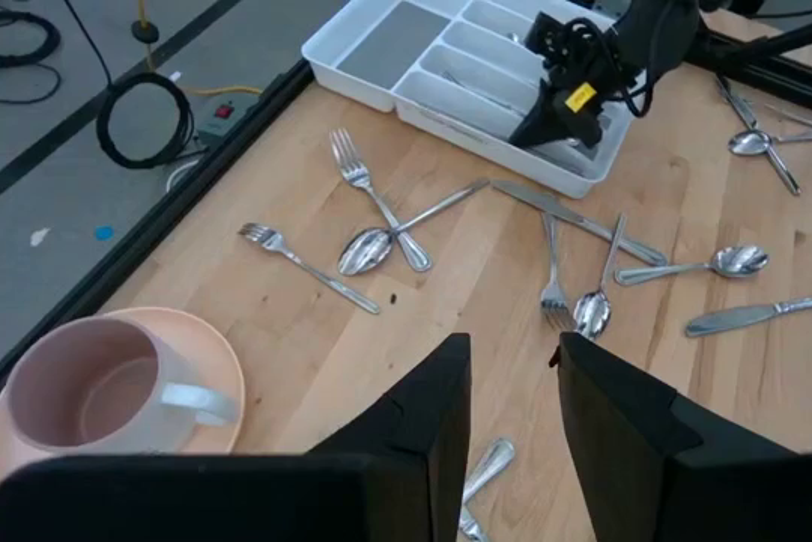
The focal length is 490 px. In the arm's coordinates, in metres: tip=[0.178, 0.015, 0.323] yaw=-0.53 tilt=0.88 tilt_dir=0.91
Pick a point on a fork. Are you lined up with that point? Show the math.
Fork: pixel (260, 234)
Spot straight below the gripper: (417, 500)
Error right in the image ≈ -0.172 m
Error up in the image ≈ 0.241 m
Image right, in the arm's axes = (cos(yaw), sin(yaw)) = (cos(-0.53), sin(-0.53)) = (0.863, -0.506)
Image up, in the arm's axes = (-sin(yaw), cos(yaw)) = (0.506, 0.863)
Move = error right · image right + error up · image up = -0.172 · (0.863, -0.506) + 0.241 · (0.506, 0.863) = (-0.026, 0.295) m
Goal = tip + move = (0.178, 0.015) + (-0.026, 0.295) = (0.152, 0.310) m
Distance to move = √((-0.026)² + 0.295²) = 0.296 m
Lined up (within 0.02 m)? 0.296 ≥ 0.02, so no
